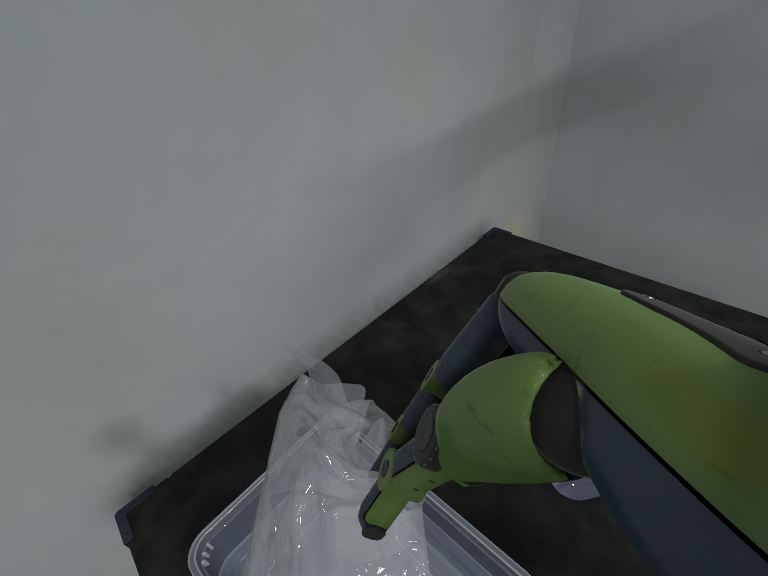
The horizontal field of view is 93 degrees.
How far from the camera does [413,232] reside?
0.654 m

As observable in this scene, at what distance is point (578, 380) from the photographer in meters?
0.070

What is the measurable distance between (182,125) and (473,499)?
480 mm

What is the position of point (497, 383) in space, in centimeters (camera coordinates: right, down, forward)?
(2.6, 2.2, 8.3)

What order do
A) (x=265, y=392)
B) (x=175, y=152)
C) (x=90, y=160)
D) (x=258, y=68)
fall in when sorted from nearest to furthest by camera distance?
(x=90, y=160) < (x=175, y=152) < (x=258, y=68) < (x=265, y=392)

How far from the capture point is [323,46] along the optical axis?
40.6 cm

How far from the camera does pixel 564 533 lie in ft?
1.197

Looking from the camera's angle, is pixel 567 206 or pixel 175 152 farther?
pixel 567 206

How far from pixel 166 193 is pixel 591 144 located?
0.785 m

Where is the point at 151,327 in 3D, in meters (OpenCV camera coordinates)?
(-0.250, 0.043, 0.393)

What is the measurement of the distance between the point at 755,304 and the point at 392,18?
82.5 cm

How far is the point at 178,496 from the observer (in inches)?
17.16

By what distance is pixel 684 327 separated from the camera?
0.219 feet

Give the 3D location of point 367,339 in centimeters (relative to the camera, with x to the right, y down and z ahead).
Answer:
(-2.7, 8.5, 60.0)

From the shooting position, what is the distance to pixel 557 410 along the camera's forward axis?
7.1 cm

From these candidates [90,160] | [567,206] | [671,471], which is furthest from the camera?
[567,206]

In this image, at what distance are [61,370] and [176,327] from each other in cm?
10.3

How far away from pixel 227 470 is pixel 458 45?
26.59 inches

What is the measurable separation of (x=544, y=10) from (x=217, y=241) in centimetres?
71.1

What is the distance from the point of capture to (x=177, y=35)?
0.313 metres

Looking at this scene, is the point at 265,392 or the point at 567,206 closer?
the point at 265,392

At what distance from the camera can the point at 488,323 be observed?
13.2cm

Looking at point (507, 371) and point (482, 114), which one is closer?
point (507, 371)
